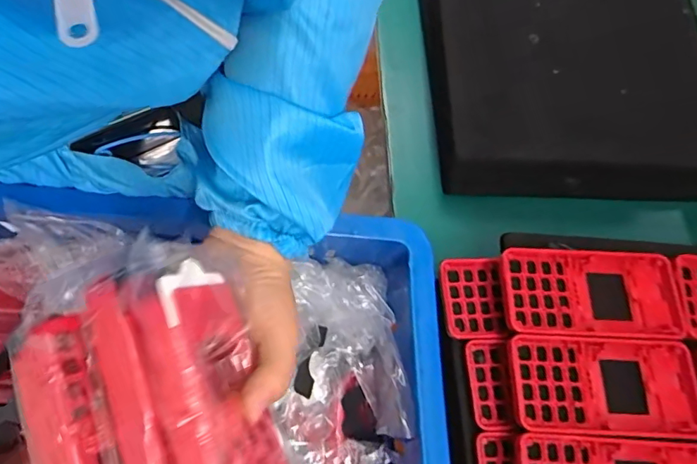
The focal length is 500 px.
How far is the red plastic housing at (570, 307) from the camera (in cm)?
37.1
